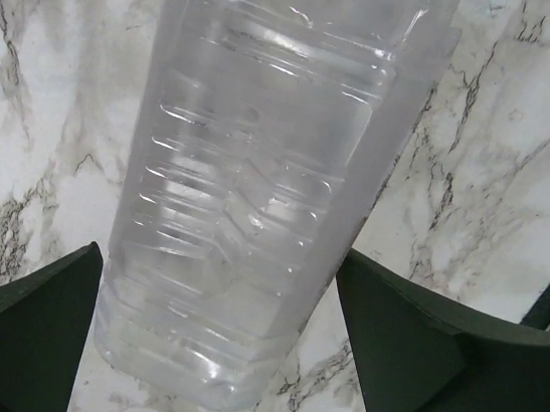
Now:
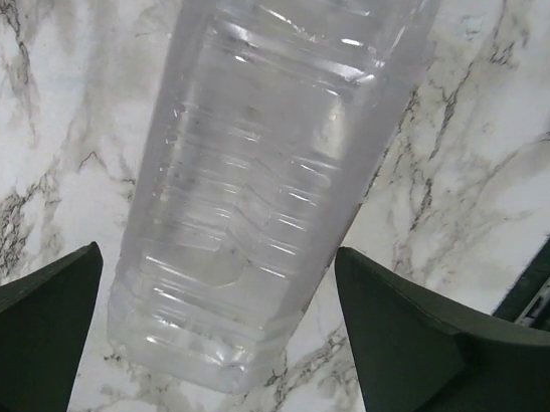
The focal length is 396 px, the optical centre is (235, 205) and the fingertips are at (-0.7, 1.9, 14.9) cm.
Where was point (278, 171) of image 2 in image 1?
[271, 175]
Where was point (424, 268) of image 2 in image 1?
[446, 270]
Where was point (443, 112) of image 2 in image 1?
[465, 98]
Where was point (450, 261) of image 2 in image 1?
[475, 262]
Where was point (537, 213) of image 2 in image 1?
out of view
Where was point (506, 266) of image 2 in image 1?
[539, 266]
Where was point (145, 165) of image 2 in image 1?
[130, 167]
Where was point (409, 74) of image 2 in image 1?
[427, 69]
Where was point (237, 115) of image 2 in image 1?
[227, 111]
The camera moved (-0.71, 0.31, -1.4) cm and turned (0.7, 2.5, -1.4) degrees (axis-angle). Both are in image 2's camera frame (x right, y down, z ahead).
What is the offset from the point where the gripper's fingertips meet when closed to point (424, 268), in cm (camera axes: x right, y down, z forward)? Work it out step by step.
Match in image 1: (446, 270)
Lens distortion: small
Without the rotation = (446, 270) rotated by (-0.7, -2.5, 1.4) degrees = (423, 278)
Shift in y = 278 - 268 = 10 px
Pixels from centre = 278 - 205 = 73 px
Depth = (focal length · move down - pixels from centre · move ahead) / shift = (396 · 0.31 - 73 · (-1.4)) / 10 = (122.76 - (-102.2)) / 10 = 224.96 / 10 = 22.5 cm
Right of the camera ≈ 10.9 cm
Down from the camera ≈ 3.6 cm
From the fingertips = (right, down, depth) - fingertips = (10.9, 3.6, 22.5) - (-0.7, 1.9, 14.9) = (11.6, 1.7, 7.6) cm
Between the fingers? no
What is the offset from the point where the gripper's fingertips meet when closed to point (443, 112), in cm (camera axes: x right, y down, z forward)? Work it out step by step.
Match in image 1: (465, 98)
Lens distortion: small
Without the rotation = (465, 98) rotated by (-0.7, -2.5, 1.4) degrees = (444, 111)
Shift in x = 444 - 443 = 1 px, too small to triangulate
Depth by eye ≈ 19.0 cm
Right of the camera ≈ 10.1 cm
Down from the camera ≈ -4.6 cm
From the fingertips = (right, down, depth) - fingertips = (10.1, -4.6, 19.0) - (-0.7, 1.9, 14.9) = (10.8, -6.5, 4.1) cm
Between the fingers? no
